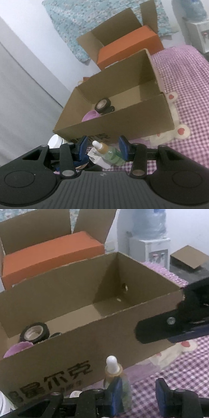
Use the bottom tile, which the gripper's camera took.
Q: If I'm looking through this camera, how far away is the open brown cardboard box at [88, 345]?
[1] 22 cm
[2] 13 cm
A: [1]
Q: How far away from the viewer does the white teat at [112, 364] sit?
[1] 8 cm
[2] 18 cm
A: [2]
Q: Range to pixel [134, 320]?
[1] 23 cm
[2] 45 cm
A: [1]
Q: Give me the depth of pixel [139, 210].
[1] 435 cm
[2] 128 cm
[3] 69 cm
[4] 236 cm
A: [2]
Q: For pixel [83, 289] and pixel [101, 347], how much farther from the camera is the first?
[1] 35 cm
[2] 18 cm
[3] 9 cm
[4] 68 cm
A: [2]
